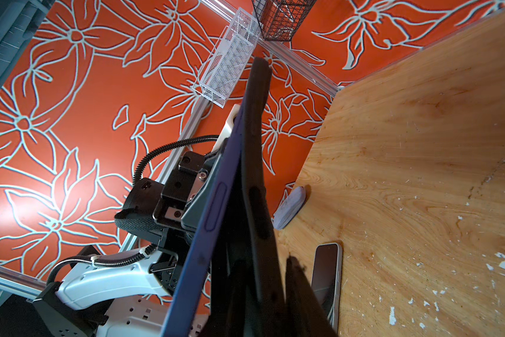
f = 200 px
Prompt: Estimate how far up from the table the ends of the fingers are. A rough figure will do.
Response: 25 cm

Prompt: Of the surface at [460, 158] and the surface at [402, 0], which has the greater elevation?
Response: The surface at [402, 0]

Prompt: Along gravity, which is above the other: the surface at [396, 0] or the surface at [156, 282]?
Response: The surface at [156, 282]

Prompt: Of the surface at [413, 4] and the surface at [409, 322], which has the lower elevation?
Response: The surface at [409, 322]

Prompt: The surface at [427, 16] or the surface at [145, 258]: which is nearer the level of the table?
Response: The surface at [427, 16]

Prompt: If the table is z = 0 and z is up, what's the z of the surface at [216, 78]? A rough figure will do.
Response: 40 cm

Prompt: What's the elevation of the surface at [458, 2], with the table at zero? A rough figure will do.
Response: 3 cm

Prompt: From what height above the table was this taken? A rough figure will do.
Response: 30 cm

